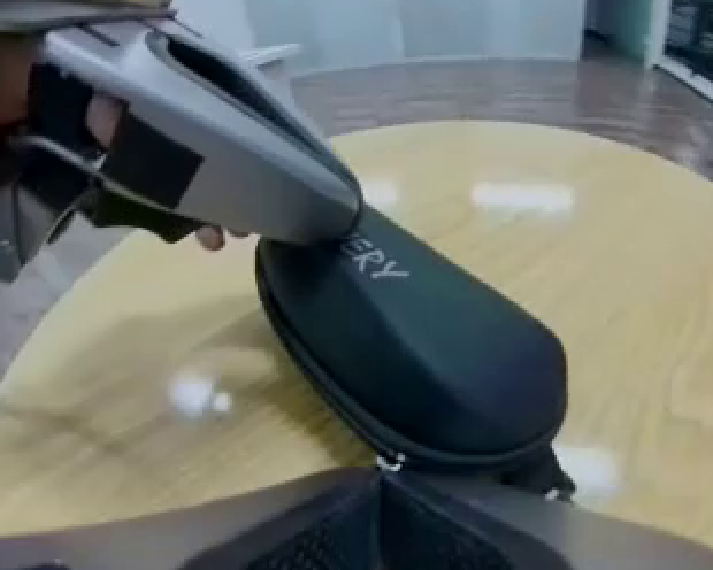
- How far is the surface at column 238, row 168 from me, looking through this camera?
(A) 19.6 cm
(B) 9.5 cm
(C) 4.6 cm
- (B)
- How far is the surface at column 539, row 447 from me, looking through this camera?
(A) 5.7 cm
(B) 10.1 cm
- (B)
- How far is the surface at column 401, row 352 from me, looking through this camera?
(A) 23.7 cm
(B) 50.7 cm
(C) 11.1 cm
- (C)
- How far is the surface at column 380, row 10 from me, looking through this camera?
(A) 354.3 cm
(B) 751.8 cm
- (A)
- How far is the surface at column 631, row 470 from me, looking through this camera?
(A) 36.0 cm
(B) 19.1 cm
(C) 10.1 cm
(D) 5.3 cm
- (C)
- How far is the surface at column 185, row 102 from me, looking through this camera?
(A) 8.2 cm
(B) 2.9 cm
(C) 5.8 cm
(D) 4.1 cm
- (A)
